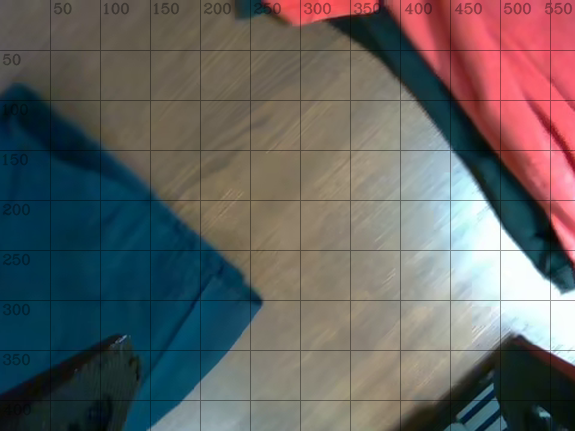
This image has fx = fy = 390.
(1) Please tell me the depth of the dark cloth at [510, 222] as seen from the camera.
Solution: About 34.5 centimeters.
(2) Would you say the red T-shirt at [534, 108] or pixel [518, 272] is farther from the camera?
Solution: Pixel [518, 272].
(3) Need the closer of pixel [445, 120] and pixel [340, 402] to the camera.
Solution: Pixel [445, 120].
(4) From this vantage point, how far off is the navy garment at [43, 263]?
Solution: About 36.9 centimeters.
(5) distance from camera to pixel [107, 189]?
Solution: About 35.5 centimeters.
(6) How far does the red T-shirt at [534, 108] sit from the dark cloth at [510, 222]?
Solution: About 10.3 centimeters.
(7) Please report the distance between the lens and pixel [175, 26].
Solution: About 33.5 centimeters.
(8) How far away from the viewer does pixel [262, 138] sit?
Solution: About 34.7 centimeters.
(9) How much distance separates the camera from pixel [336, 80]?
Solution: About 33.6 centimeters.
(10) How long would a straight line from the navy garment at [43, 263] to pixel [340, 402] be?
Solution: About 31.2 centimeters.
